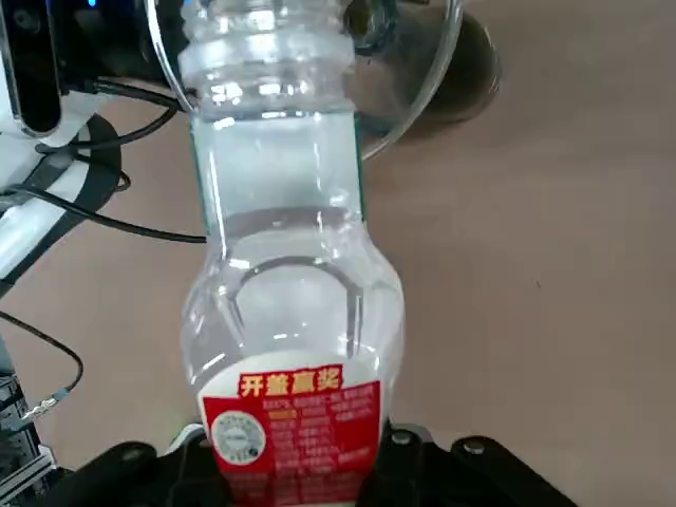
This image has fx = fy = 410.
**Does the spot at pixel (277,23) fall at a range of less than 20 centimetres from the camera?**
Yes

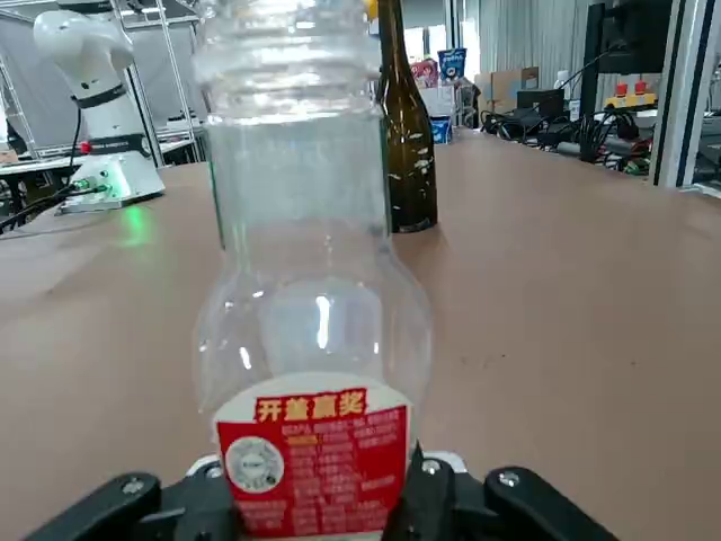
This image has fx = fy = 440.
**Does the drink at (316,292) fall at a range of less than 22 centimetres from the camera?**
Yes

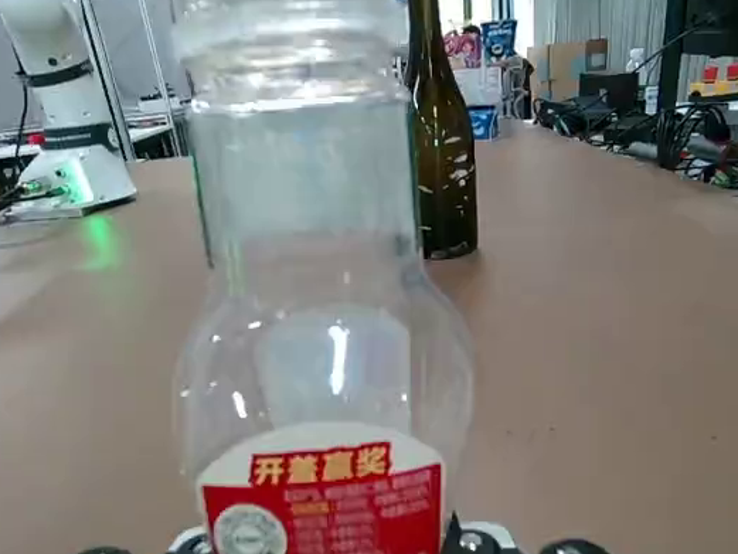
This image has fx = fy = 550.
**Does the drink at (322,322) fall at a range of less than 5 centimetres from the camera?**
No

